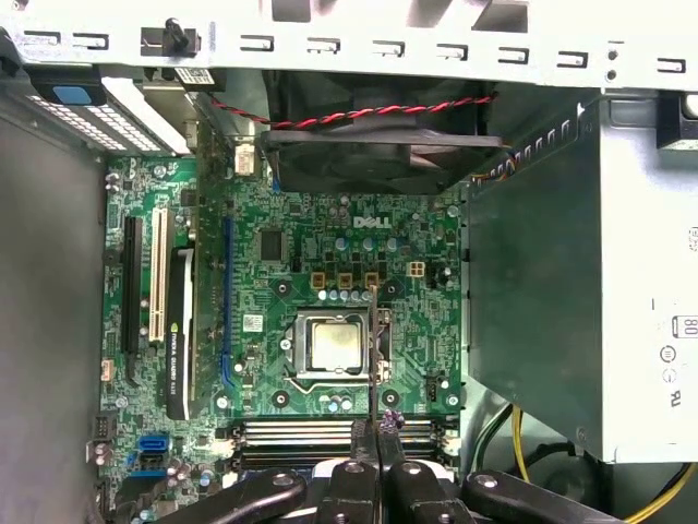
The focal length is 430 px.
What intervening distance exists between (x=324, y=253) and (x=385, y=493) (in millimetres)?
204

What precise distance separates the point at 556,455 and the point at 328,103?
0.301 meters

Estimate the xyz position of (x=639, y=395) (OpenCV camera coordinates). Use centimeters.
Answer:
(11.2, 4.9, 16.4)

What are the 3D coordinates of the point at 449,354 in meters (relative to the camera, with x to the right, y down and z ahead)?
(0.072, 0.061, 0.304)

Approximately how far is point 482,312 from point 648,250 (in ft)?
0.429

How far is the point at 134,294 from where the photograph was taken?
283mm

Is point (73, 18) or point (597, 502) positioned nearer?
point (73, 18)

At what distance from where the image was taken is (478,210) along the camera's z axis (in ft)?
0.974

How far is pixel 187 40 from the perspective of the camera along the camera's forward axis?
14.1cm

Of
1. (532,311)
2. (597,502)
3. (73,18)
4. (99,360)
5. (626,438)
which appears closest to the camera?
(73,18)

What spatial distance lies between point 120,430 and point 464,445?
0.237 m

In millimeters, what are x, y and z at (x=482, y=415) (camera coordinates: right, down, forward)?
(98, 107, 312)

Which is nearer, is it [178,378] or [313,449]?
[178,378]

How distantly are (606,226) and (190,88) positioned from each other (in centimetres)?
16.9

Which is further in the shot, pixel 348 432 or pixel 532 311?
pixel 348 432

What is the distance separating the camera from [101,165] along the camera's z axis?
0.290 metres

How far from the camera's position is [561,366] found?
19.2 cm

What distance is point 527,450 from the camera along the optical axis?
0.315 metres

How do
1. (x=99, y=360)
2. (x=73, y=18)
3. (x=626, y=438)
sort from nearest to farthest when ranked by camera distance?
(x=73, y=18) → (x=626, y=438) → (x=99, y=360)

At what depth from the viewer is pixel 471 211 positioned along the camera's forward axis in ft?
1.014

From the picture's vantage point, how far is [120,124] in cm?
23.6

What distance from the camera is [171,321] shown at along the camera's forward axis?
8.80 inches

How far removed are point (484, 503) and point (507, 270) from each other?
17.4 cm
